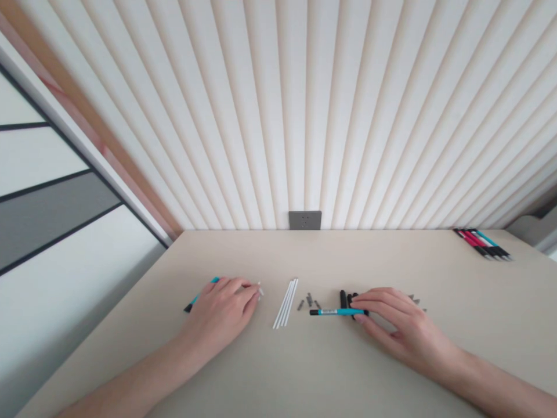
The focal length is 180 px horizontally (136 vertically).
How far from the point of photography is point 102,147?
38.6 centimetres

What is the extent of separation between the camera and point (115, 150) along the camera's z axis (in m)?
0.387

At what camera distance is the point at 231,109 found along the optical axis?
776 millimetres

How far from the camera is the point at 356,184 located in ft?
3.499

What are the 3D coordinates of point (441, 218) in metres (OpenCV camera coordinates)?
(0.467, 0.038, 0.477)

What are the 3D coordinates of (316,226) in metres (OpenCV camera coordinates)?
(0.109, 0.064, 0.509)

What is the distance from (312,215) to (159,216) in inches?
16.15

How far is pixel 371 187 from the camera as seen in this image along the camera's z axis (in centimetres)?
108.5

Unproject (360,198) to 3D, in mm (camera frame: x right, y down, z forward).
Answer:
(530, -93, 1127)

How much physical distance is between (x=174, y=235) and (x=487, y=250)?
854 mm

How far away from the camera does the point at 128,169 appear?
1.384 feet

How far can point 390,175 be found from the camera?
0.974m

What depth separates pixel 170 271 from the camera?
43.5cm

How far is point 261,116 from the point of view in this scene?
31.36 inches

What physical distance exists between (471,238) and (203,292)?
0.659 meters

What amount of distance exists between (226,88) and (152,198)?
642 mm

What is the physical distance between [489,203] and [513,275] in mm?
228
